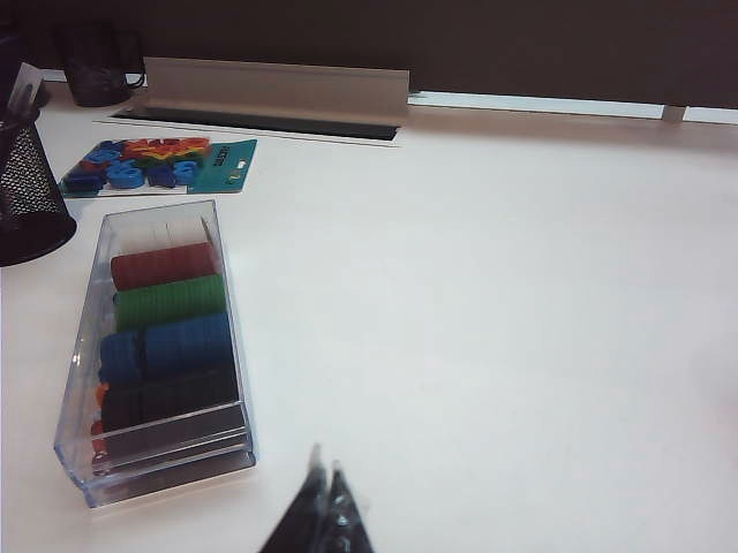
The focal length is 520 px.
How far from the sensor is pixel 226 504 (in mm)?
232

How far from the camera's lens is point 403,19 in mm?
638

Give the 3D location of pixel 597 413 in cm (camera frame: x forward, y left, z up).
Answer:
(27.1, -11.4, -7.1)

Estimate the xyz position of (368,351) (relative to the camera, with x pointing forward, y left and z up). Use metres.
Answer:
(0.311, 0.004, -0.046)

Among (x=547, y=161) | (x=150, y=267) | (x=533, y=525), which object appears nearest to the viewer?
(x=533, y=525)

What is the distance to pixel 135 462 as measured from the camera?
22.4cm

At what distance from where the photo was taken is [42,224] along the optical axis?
402 millimetres

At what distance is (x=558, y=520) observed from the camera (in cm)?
22.5

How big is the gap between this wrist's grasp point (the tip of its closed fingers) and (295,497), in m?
0.154

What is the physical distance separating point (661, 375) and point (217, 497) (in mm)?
241

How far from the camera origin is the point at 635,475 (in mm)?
242

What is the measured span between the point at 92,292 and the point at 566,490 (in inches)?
10.49

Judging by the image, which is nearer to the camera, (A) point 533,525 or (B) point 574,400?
(A) point 533,525

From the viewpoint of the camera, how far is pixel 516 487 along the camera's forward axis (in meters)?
0.237

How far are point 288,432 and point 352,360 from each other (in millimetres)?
60

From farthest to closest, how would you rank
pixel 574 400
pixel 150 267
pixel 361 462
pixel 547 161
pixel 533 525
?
pixel 547 161 > pixel 150 267 > pixel 574 400 > pixel 361 462 > pixel 533 525

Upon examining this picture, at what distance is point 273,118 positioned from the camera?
67.5 cm

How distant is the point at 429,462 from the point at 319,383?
7.6 cm

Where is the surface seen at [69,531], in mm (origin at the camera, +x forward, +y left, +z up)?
(222, 130, -109)

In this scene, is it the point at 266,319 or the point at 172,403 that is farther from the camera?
the point at 266,319

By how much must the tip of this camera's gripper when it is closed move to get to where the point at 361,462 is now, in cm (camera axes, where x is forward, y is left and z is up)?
(15.3, -0.2, -5.2)

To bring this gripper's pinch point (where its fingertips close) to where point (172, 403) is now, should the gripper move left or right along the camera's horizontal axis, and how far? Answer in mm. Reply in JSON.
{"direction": "left", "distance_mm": 80}

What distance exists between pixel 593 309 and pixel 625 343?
0.034m

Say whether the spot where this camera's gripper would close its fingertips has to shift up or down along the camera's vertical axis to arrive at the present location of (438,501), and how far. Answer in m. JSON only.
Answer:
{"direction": "down", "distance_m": 0.063}

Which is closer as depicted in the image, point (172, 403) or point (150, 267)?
point (172, 403)

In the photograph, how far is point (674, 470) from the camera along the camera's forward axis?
24.3 centimetres

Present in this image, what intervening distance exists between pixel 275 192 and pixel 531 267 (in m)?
0.244
